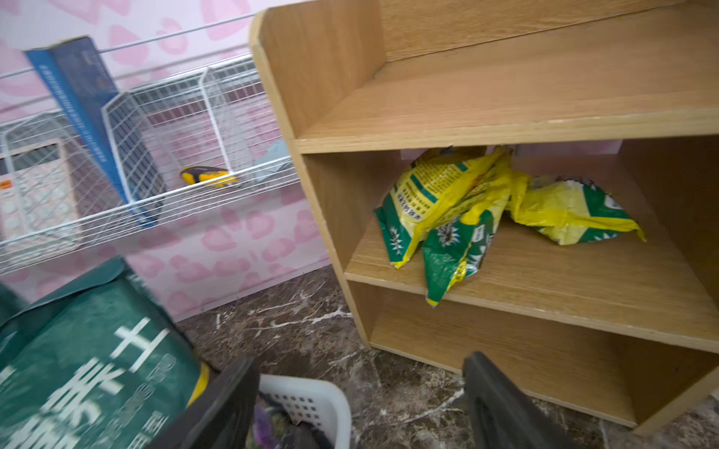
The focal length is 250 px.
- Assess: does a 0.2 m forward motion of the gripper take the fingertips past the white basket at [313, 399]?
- Yes
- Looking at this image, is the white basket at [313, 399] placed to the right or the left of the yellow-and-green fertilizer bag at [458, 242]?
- Left
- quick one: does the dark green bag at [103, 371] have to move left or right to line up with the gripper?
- Right
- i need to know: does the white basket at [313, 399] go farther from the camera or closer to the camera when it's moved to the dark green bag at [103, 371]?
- Closer
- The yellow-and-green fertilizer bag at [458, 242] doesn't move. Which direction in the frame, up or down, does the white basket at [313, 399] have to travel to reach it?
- Up
